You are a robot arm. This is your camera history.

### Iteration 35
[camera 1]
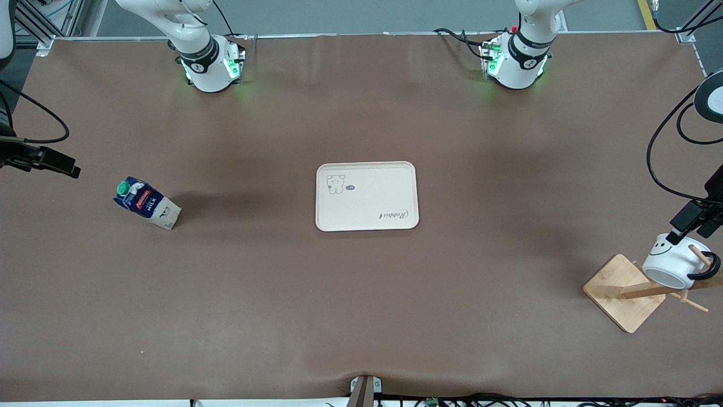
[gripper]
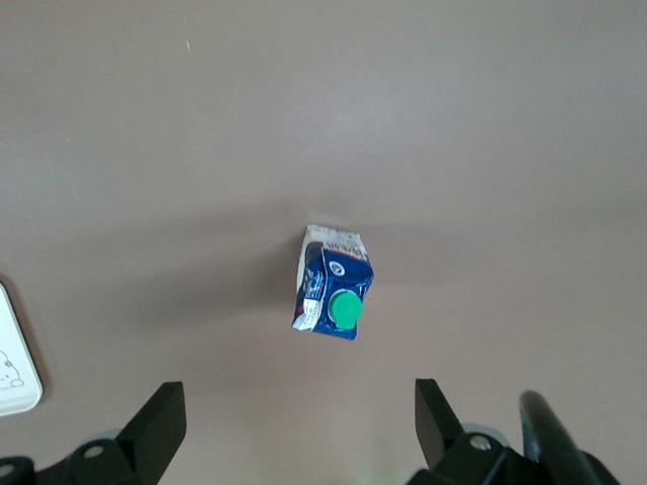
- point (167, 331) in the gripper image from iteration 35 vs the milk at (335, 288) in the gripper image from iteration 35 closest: The milk at (335, 288) in the gripper image from iteration 35.
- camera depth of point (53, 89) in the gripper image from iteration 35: 19.9 inches.

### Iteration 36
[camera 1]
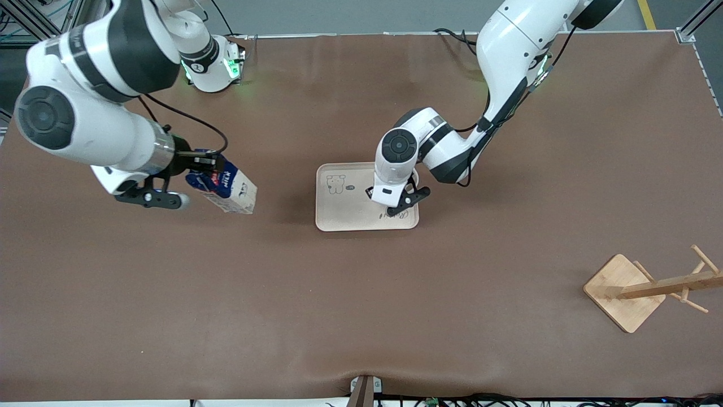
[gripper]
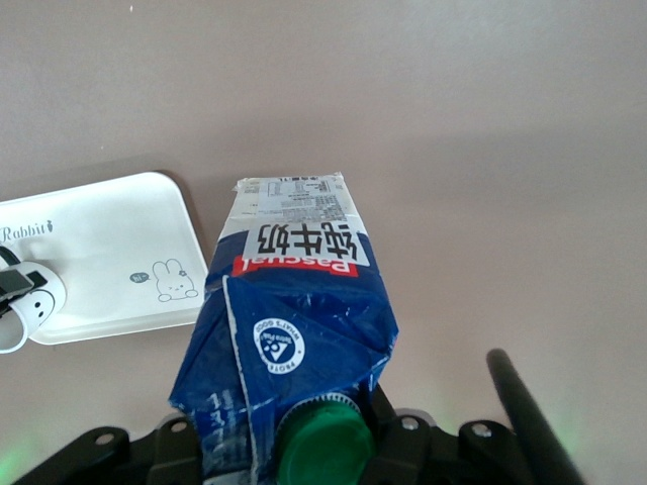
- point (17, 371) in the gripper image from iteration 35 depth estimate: 22.9 inches.
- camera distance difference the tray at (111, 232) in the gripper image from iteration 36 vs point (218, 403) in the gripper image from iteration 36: 16.0 inches.
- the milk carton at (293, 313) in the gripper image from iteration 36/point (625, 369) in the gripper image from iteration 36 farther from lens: Point (625, 369) in the gripper image from iteration 36.
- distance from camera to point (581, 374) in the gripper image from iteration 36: 23.1 inches.
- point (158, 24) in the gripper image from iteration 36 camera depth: 16.5 inches.
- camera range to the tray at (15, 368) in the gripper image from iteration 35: 22.9 inches.
